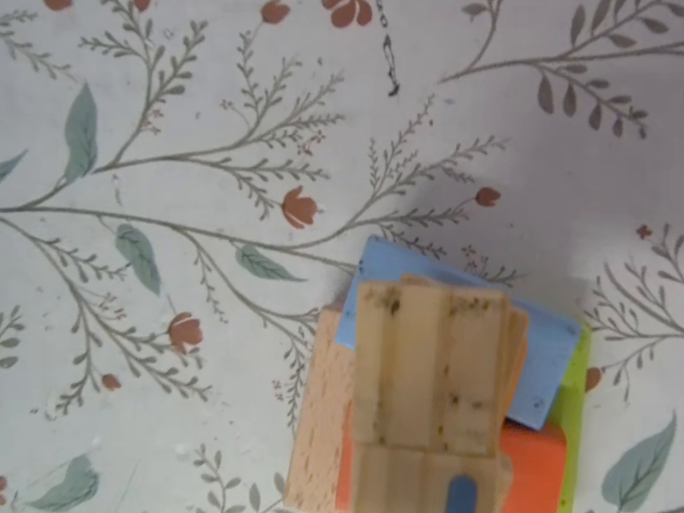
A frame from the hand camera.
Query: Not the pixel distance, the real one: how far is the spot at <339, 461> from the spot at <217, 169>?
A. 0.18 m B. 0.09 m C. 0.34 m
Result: B
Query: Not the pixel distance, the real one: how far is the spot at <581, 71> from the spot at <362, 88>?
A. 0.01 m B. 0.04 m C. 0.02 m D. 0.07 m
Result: D
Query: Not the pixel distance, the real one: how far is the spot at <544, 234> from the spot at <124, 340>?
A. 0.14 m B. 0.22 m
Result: A
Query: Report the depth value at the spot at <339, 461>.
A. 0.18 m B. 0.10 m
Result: A
